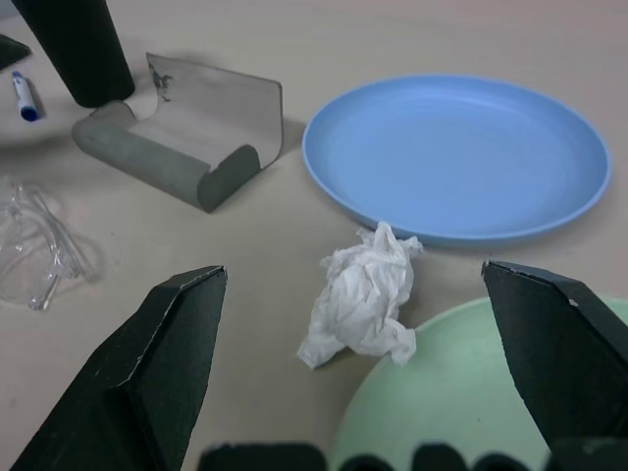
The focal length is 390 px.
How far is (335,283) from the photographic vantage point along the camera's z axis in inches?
6.22

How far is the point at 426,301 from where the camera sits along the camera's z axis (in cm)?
19.3

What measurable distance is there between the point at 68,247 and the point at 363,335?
193 mm

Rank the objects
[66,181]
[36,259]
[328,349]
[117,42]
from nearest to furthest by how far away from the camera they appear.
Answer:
[328,349] < [36,259] < [66,181] < [117,42]

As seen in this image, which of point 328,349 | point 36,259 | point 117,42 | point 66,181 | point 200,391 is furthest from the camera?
point 117,42

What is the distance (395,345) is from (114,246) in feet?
0.590

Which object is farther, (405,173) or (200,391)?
(405,173)

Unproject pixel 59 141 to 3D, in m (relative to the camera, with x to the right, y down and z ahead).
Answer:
(-0.216, -0.081, 0.330)

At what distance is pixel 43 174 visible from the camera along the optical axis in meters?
0.294

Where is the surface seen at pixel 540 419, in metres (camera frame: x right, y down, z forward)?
(0.047, 0.038, 0.079)

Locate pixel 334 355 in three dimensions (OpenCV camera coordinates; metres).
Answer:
(0.011, 0.055, 0.177)

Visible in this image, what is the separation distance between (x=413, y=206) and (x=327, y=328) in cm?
10.9

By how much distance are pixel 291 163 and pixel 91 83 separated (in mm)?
223

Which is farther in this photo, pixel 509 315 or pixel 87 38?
pixel 87 38

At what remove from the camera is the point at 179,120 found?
1.077ft

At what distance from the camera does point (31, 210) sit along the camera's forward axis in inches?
10.18

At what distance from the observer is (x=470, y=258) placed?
0.674 ft

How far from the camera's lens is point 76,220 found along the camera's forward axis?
25.3 centimetres

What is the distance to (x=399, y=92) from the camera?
316mm

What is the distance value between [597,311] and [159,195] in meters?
0.256

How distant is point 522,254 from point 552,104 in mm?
143

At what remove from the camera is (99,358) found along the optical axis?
0.207ft
